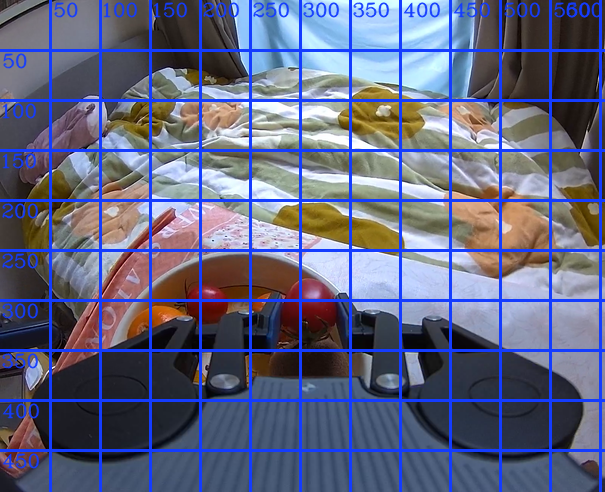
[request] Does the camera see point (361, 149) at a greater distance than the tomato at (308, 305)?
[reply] Yes
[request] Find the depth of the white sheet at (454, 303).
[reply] Approximately 8.5 in
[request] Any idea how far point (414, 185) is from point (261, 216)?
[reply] Approximately 13.0 in
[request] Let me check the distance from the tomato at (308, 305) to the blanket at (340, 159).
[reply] Approximately 22.6 in
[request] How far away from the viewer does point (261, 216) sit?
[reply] Approximately 22.9 in
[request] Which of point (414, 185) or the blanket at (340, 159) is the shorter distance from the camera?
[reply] Point (414, 185)
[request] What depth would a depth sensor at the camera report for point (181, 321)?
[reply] Approximately 3.5 in
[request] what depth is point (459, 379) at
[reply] Approximately 2.0 in
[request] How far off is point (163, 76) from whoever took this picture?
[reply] Approximately 38.7 in
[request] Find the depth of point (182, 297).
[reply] Approximately 8.5 in
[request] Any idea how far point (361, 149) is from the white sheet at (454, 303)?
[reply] Approximately 20.6 in
